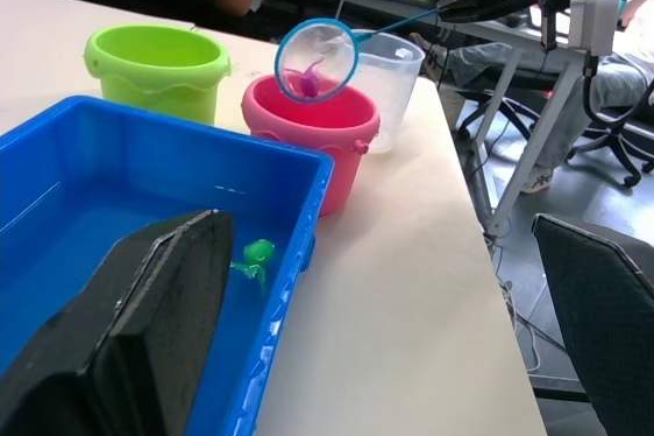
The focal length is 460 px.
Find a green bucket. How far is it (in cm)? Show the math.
Location: (161, 69)
Endpoints: (85, 49), (218, 82)
Size in the image = sqrt((218 - 85)^2 + (82 - 49)^2) = 137 px
True size ≈ 10.0 cm
Distance from the camera = focal length * true size / size in the image = 460 * 10.0 / 137 = 33.6 cm
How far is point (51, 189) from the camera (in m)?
0.28
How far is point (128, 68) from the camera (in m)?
0.33
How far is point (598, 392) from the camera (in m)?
0.07
